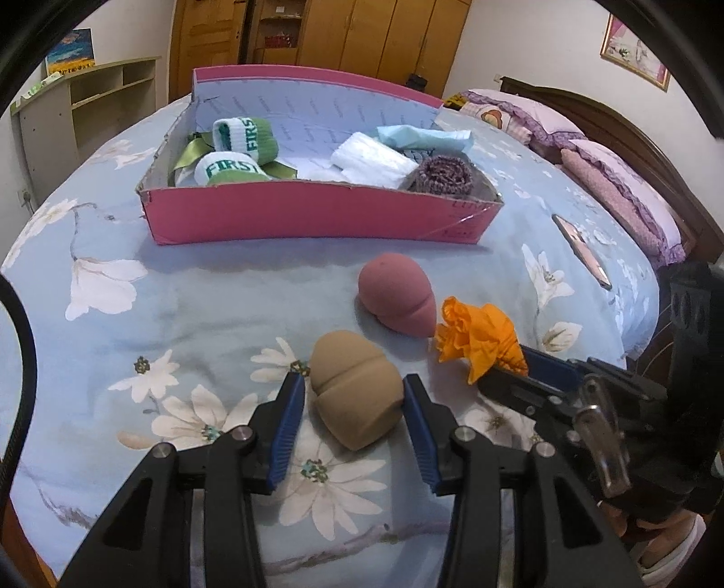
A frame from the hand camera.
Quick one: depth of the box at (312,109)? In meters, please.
0.240 m.
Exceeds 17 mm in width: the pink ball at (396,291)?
Yes.
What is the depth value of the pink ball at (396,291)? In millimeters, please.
142 mm.
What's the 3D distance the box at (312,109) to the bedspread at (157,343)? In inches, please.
10.6 in.
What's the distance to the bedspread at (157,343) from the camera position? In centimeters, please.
12.0 cm.
